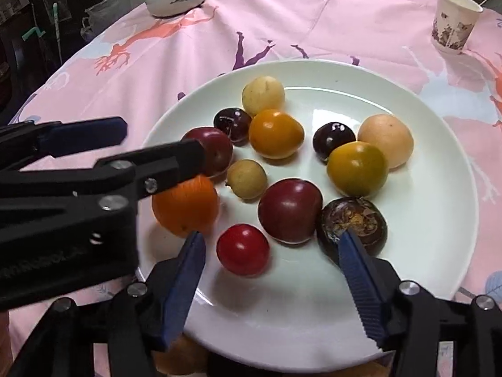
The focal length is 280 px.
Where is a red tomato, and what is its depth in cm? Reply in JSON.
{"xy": [241, 247], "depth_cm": 15.2}
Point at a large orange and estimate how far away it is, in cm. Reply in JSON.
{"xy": [187, 207], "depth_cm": 15.8}
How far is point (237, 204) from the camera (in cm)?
20.0
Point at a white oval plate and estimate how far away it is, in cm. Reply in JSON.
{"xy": [293, 318], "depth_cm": 14.7}
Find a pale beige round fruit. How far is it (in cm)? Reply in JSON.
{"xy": [383, 130], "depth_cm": 19.3}
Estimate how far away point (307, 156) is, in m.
0.221
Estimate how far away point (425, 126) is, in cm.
20.6
